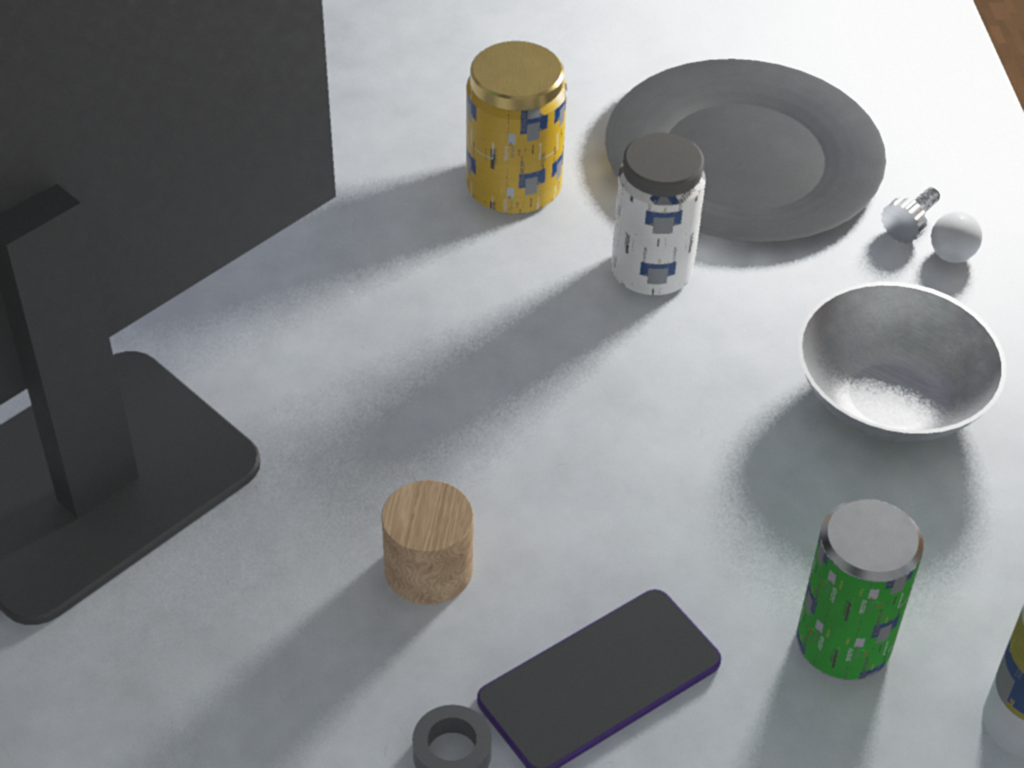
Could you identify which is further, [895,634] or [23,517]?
[23,517]

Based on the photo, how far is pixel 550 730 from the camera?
1183 mm

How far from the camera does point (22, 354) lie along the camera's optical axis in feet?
3.873

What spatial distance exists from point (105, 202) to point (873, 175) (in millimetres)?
694

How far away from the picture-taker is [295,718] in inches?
47.03

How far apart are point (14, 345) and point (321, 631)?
283 mm

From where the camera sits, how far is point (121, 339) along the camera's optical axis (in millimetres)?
1424

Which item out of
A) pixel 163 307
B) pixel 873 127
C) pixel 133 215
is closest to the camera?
pixel 133 215

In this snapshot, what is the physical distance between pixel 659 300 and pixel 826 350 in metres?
0.146

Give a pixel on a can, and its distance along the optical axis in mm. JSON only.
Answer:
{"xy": [858, 588], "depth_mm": 1143}

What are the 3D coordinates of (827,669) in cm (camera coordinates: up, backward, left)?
(-19.3, -121.6, -21.3)

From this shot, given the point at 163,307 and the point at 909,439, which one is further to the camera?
the point at 163,307

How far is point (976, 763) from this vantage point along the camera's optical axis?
3.877ft

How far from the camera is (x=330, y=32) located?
169.6 centimetres

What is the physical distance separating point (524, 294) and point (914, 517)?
364 mm

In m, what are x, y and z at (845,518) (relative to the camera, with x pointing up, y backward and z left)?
(-0.087, -1.162, -0.216)

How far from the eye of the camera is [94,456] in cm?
126.5

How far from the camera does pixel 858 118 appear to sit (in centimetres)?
160.4

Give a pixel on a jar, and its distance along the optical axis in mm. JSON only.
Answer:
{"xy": [515, 126], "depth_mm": 1453}
